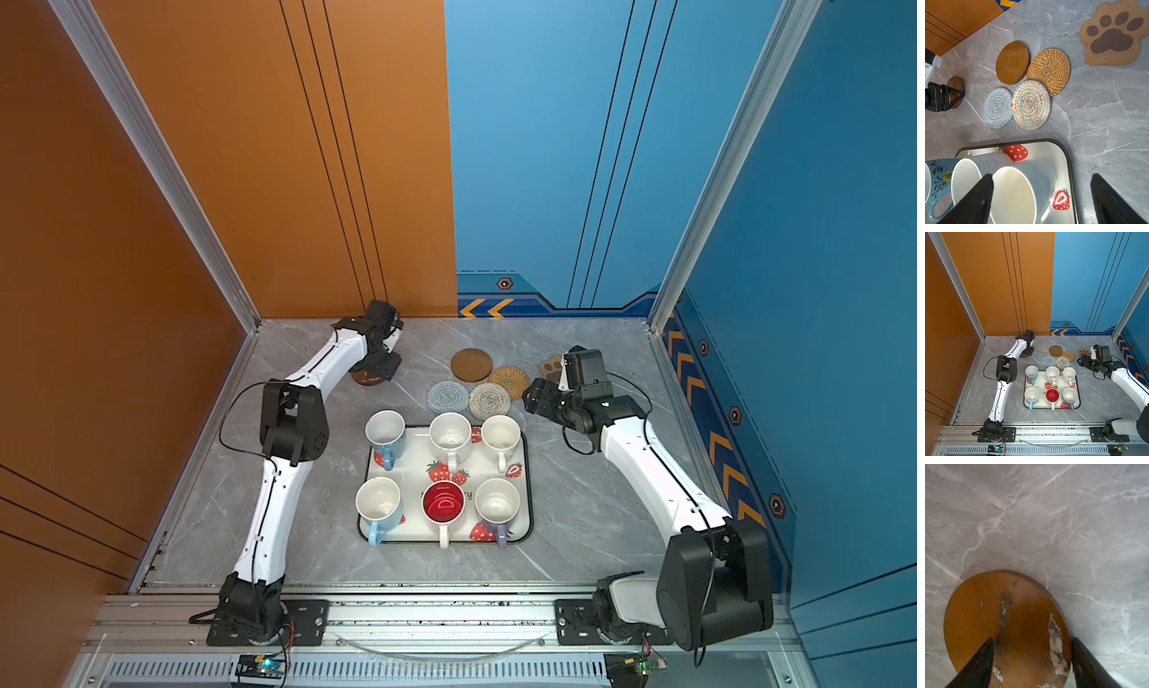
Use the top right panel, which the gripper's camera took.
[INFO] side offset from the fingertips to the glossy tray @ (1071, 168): 5.1 centimetres to the right.
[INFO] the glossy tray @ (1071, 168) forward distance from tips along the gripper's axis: 9.1 centimetres.
